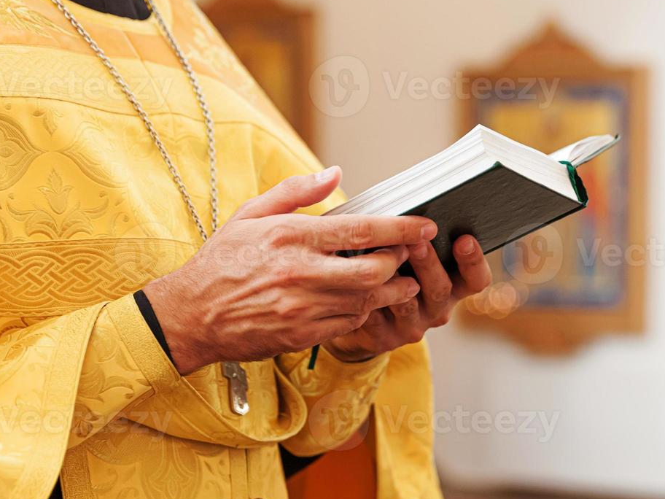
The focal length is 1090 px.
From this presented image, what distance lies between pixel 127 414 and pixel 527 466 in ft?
18.6

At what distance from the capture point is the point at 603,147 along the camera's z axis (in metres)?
1.32

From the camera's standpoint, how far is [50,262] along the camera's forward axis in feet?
3.92

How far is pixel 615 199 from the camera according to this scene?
6314 millimetres

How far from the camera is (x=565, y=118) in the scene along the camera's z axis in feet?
21.1

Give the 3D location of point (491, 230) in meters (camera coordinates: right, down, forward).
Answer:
(0.18, -0.02, 1.20)

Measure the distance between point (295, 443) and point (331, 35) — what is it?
5.77 m

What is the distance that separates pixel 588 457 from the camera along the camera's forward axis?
6.43 metres

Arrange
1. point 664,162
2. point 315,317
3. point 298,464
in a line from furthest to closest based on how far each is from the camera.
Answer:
point 664,162 → point 298,464 → point 315,317

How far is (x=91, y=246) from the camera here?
1210mm

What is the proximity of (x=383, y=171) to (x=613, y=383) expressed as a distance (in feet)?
6.34

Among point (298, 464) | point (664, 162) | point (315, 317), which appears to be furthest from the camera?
point (664, 162)

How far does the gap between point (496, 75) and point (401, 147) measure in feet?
2.44

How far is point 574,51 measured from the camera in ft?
21.1

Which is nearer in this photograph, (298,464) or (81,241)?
(81,241)

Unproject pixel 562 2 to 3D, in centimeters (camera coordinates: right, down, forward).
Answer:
(137, -147, 644)

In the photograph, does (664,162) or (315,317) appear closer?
(315,317)

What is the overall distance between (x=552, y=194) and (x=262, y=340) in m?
0.34

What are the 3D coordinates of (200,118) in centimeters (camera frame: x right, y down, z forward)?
(-17, -17, 141)

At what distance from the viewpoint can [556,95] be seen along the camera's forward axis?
21.2ft

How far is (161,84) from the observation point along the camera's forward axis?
1.39 m

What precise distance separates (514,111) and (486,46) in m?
0.44
